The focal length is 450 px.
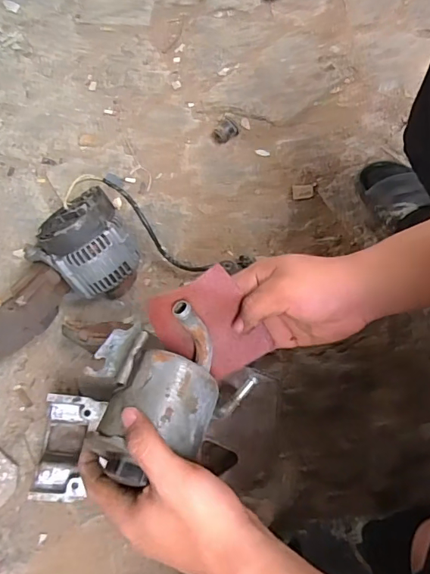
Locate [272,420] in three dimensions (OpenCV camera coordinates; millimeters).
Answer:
(83, 188, 697)

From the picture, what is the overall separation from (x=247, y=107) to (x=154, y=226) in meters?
0.317

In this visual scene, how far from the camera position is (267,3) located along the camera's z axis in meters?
0.955

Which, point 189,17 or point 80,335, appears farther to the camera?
point 189,17

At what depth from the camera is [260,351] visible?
436 millimetres

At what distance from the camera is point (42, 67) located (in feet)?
3.165

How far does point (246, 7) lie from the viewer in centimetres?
95.4

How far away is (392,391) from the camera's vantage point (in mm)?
739

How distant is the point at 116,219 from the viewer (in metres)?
0.722

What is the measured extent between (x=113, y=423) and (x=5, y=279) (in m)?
0.576

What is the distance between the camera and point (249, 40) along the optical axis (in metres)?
0.935

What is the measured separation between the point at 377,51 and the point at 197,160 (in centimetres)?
43.9

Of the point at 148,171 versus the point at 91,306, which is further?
the point at 148,171

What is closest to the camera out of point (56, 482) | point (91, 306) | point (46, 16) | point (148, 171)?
point (56, 482)

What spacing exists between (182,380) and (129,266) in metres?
0.384

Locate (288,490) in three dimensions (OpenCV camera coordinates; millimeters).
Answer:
(109, 292, 722)

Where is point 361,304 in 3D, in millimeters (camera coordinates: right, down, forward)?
(127, 13, 397)

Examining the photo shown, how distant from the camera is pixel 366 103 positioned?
2.850 feet

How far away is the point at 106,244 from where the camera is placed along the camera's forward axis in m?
0.707

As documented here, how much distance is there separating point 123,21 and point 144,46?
0.294 ft

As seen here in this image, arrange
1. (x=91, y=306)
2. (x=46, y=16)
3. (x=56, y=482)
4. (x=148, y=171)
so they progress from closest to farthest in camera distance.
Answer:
1. (x=56, y=482)
2. (x=91, y=306)
3. (x=148, y=171)
4. (x=46, y=16)

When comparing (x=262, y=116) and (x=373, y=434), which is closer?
(x=373, y=434)

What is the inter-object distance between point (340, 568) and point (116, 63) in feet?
3.244
